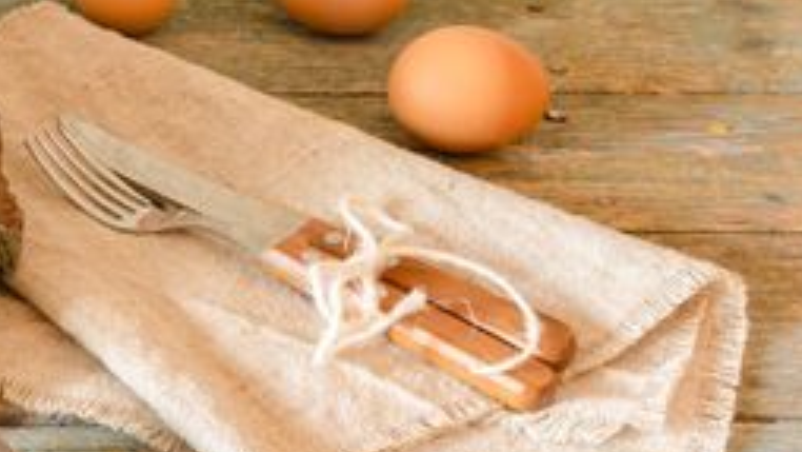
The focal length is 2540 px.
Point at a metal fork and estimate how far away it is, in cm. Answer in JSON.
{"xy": [172, 216], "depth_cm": 86.5}
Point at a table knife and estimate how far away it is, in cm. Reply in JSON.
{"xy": [301, 238], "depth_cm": 84.0}
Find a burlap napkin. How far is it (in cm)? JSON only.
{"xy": [371, 403], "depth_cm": 79.4}
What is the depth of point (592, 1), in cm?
104.1
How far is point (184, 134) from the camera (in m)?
0.930
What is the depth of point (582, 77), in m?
0.986
